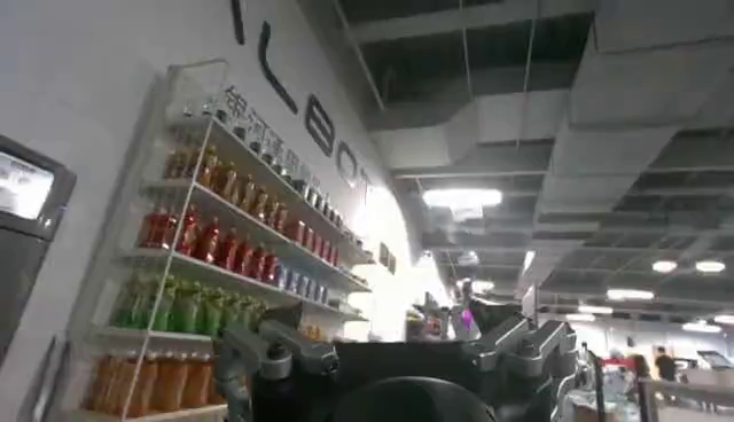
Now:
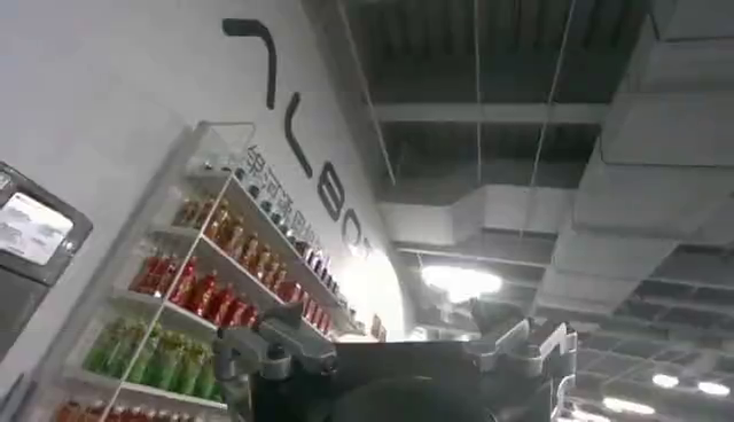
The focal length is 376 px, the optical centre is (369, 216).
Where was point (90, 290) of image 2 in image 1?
[97, 252]
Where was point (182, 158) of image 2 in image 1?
[160, 108]
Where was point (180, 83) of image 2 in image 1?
[137, 25]
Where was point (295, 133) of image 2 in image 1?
[272, 67]
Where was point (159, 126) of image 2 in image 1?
[127, 76]
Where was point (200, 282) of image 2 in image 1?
[203, 231]
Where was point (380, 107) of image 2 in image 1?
[357, 27]
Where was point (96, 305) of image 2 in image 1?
[108, 266]
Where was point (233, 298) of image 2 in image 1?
[239, 243]
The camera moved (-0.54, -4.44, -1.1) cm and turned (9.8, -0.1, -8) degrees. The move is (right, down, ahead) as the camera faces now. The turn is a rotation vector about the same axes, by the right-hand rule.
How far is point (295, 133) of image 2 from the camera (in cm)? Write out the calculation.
Match in image 1: (272, 67)
Lens distortion: small
Without the rotation = (272, 67) rotated by (-9.8, 0.1, 8) degrees = (294, 126)
Shift in y = 126 - 133 = -7 px, too small to triangulate
Estimated depth: about 243.3 cm
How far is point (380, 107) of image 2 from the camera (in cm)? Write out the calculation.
Match in image 1: (357, 27)
Lens distortion: small
Without the rotation = (357, 27) rotated by (-9.8, 0.1, 8) degrees = (379, 102)
Shift in y = 102 - 107 = -5 px, too small to triangulate
Estimated depth: about 308.2 cm
